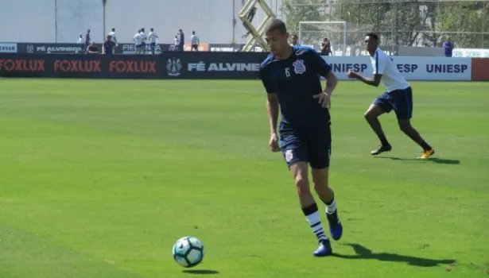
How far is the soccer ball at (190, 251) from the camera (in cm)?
793.4
